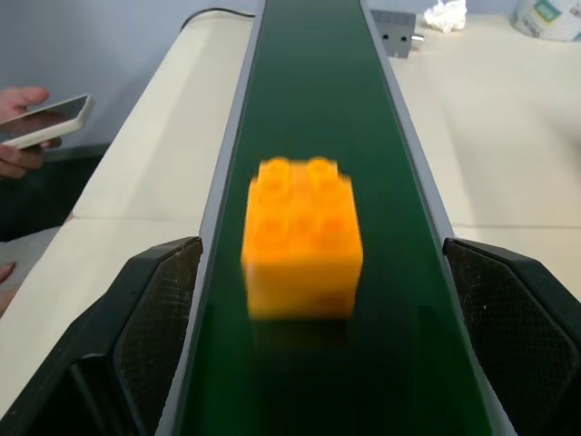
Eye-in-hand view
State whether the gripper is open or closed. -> The gripper is open.
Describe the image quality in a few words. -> Somewhat blurry, with motion blur.
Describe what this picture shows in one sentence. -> An orange toy brick sits on a dark green conveyor belt between two black gripper fingers, with pale tabletops on both sides and a hand holding a phone at the left.
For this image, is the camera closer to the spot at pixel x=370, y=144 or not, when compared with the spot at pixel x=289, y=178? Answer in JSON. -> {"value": false}
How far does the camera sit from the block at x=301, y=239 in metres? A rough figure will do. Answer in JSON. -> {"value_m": 0.09}
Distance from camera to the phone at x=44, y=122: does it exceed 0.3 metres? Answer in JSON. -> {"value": true}
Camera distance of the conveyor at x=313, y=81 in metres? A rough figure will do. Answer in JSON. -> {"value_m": 0.20}
